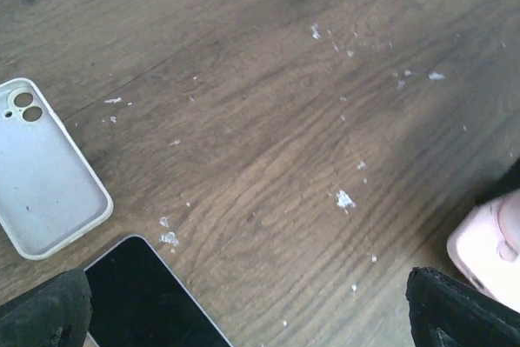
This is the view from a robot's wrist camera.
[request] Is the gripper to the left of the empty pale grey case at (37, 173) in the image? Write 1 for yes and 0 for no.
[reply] 0
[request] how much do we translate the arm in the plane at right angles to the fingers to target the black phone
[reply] Lining the jaws up with the black phone requires a translation of 65mm left and 136mm down.
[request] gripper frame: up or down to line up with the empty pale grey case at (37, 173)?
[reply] To aim directly at the empty pale grey case at (37, 173), the end effector must shift, in its own frame, down.
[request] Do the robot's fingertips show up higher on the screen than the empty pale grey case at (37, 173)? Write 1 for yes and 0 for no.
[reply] 0.
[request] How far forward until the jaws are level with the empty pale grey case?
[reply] Along the gripper's pointing direction, the empty pale grey case lies ahead of the fingertips by 179mm.
